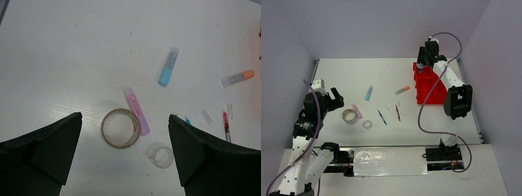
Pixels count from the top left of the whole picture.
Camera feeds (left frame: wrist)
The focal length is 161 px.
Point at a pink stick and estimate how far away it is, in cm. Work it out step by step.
Location: (136, 110)
Edges: (127, 88), (146, 134)
Size in the image = √((146 - 127)² + (134 - 88)²) = 50 px
Physical size ≈ 11.8 cm
Distance = focal length · physical size / size in the image = 161 · 11.8 / 50 = 38.0 cm
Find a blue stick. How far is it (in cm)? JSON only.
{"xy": [168, 72], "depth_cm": 41.6}
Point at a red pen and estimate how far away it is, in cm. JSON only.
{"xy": [226, 126], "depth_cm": 44.0}
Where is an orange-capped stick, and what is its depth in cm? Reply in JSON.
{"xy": [238, 78], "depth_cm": 47.0}
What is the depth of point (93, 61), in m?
0.39
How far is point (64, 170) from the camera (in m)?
0.11
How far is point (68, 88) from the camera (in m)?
0.36
